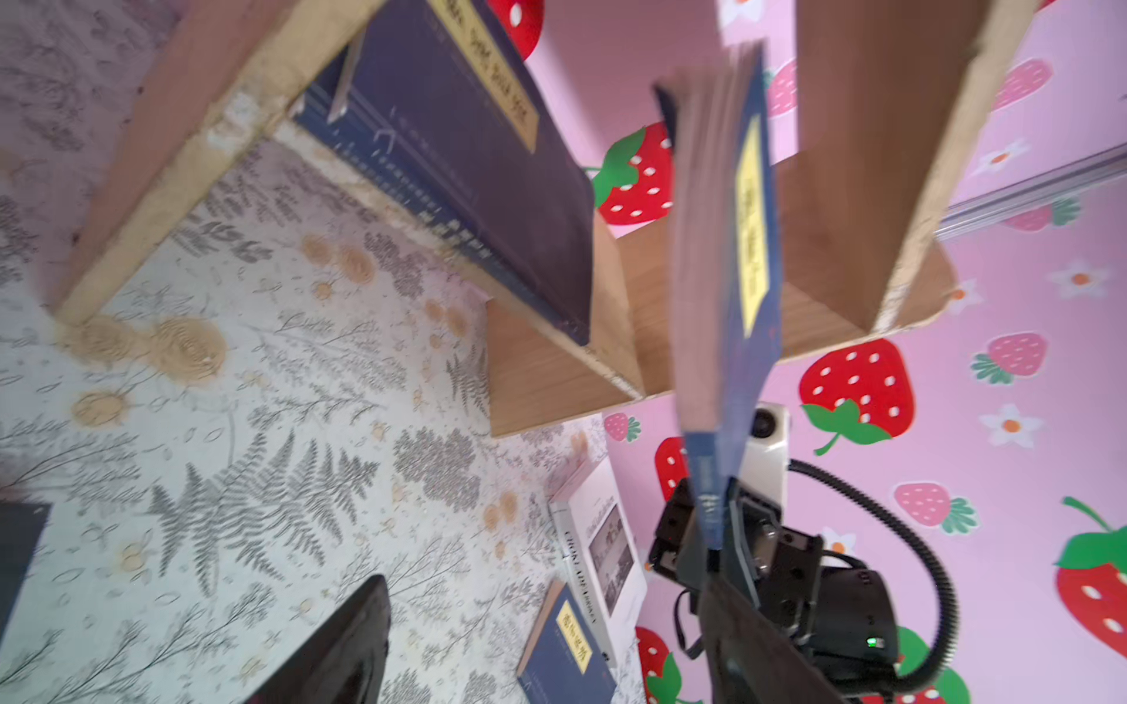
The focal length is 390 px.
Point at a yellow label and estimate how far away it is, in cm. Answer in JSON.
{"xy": [569, 624], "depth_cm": 54.2}
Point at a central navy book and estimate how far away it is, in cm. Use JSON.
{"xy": [448, 133], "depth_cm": 17.3}
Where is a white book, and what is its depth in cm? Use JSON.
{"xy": [589, 517], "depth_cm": 62.5}
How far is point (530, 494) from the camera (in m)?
0.574
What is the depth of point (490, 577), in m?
0.461
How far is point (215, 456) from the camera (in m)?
0.267
